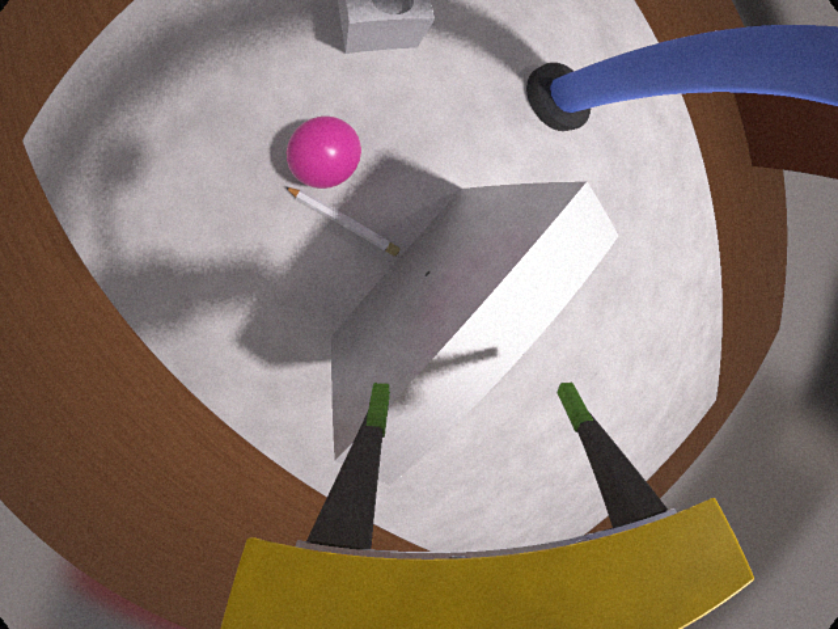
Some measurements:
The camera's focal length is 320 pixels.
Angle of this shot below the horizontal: 66 degrees
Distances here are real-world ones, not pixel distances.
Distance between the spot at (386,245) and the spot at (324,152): 12 centimeters
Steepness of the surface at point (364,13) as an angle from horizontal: 1 degree
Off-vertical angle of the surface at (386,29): 0 degrees
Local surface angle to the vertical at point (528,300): 90 degrees
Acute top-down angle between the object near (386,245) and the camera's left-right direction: 33 degrees
